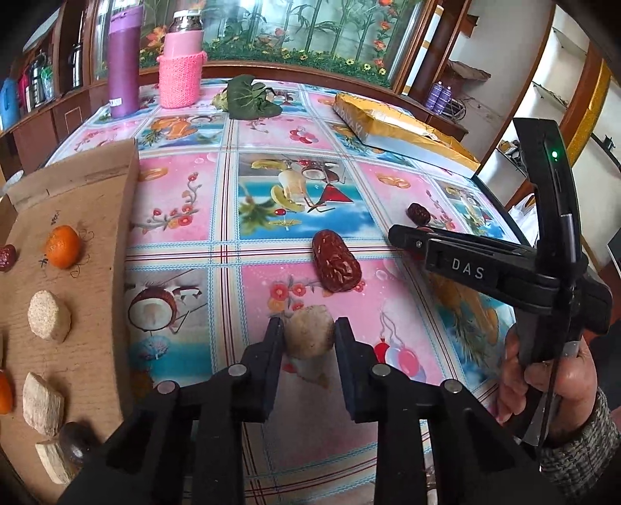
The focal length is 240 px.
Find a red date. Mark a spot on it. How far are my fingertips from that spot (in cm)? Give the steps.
Where the fingertips would meet: pixel (309, 323), depth ≈ 13.1 cm
Red date: pixel (339, 272), depth ≈ 14.5 cm
Ahead = object depth - fingertip depth = 14.5 - 13.1 = 1.4 cm
Right of the fingertips ≈ 1.9 cm
Down from the fingertips ≈ -2.8 cm
Straight-line distance = √(ahead² + right² + down²) = √(1.4² + 1.9² + (-2.8)²) = 3.7 cm
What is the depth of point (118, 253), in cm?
10.7
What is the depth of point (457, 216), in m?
0.28
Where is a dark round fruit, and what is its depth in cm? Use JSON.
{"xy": [417, 213], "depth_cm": 22.8}
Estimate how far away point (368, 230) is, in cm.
20.7
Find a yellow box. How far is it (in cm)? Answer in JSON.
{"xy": [382, 127], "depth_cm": 30.0}
